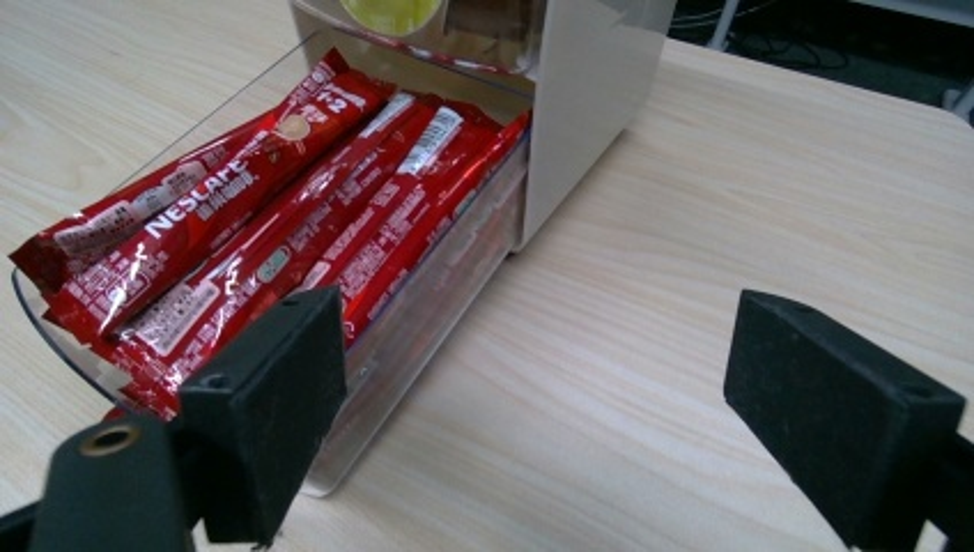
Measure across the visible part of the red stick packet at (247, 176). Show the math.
True size: about 14.5 cm
Edge pixels: (70, 328), (363, 77)
Size in pixels = sqrt((363 - 70)^2 + (328 - 77)^2) = 386 px
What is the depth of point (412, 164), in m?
0.18
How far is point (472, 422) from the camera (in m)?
0.20
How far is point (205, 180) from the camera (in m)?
0.17
